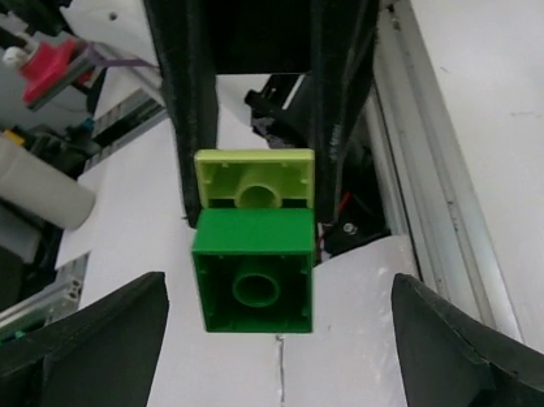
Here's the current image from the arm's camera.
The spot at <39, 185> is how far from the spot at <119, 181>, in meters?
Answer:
0.12
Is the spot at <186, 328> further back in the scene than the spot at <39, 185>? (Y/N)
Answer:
N
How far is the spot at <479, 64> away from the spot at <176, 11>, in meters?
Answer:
0.46
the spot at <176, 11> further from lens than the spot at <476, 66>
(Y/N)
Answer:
N
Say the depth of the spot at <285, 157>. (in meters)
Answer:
0.14
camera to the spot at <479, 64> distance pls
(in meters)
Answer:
0.52
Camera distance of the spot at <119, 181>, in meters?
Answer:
0.89
